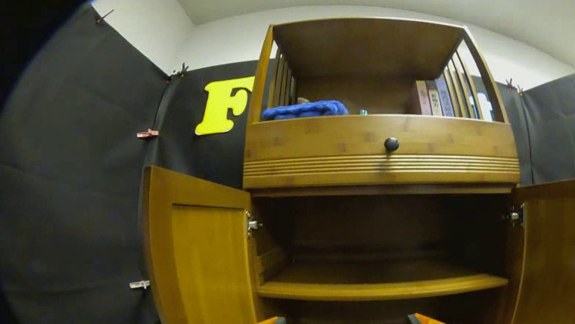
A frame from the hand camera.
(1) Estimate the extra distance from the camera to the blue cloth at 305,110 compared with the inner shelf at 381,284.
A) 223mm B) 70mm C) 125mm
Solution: C
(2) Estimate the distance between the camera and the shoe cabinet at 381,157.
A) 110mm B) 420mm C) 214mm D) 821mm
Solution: B
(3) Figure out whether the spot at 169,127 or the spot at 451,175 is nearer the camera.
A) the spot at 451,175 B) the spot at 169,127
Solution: A
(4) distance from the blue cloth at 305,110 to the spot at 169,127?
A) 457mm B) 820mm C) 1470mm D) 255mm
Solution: B
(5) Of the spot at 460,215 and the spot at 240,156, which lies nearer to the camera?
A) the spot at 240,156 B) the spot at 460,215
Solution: B
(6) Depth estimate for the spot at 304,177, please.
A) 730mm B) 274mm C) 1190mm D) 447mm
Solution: D
